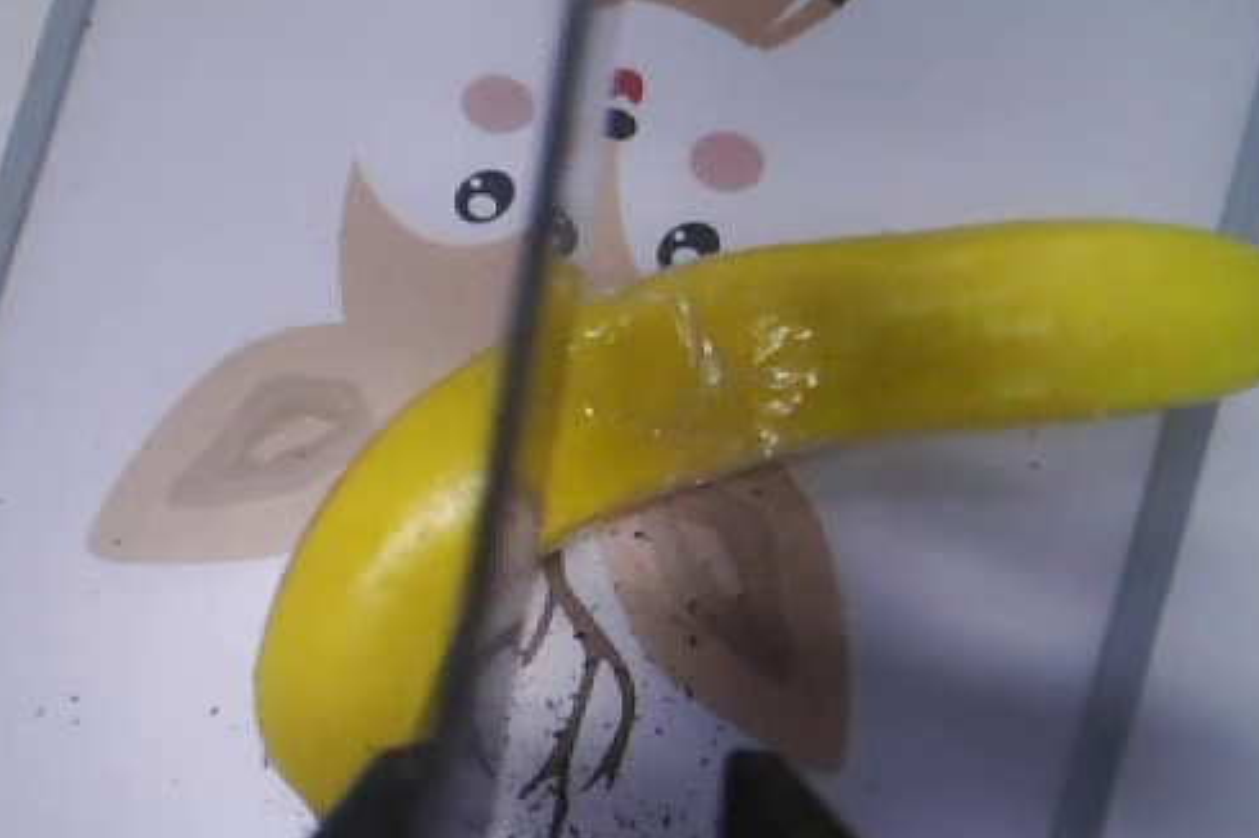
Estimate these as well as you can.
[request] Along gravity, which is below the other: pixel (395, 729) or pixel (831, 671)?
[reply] Pixel (831, 671).
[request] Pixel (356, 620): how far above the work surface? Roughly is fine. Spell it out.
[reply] Three centimetres.
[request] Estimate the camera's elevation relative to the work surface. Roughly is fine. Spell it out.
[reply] Twenty-two centimetres.
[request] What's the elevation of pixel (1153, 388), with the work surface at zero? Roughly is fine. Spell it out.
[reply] Three centimetres.
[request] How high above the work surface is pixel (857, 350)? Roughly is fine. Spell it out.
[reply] Three centimetres.
